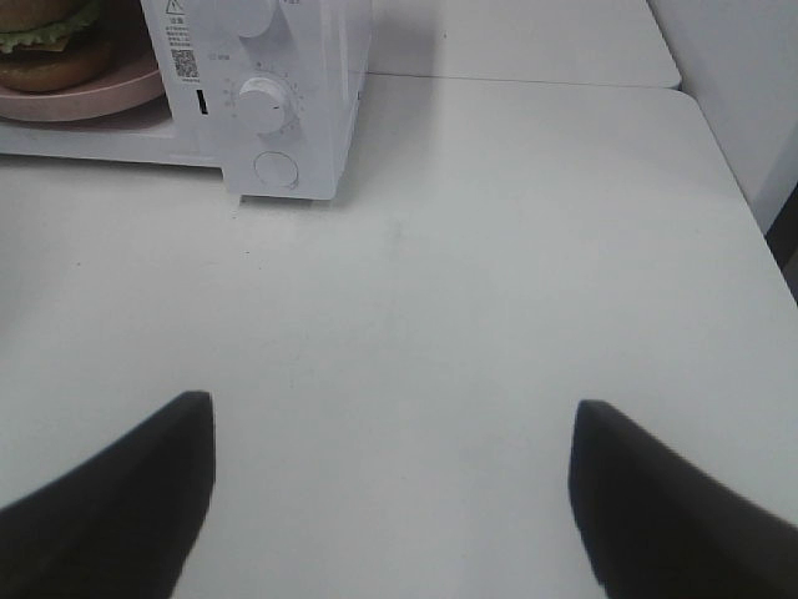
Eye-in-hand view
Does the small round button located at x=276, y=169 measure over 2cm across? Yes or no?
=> yes
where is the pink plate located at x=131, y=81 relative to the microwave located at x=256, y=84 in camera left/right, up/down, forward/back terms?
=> left: 11.7cm, up: 2.4cm, forward: 7.2cm
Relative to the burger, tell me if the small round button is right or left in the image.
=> right
